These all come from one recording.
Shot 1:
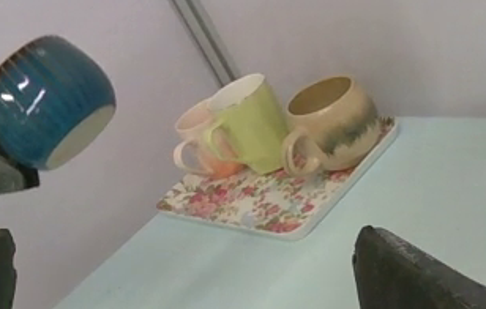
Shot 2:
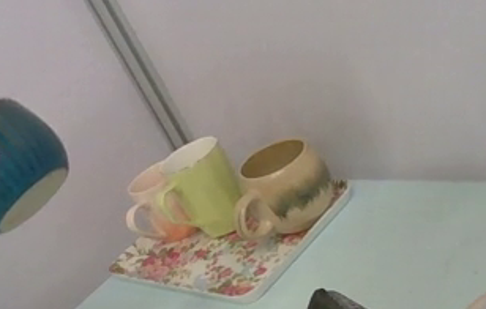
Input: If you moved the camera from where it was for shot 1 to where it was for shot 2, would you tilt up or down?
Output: up
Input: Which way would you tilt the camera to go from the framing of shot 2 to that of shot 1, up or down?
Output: down
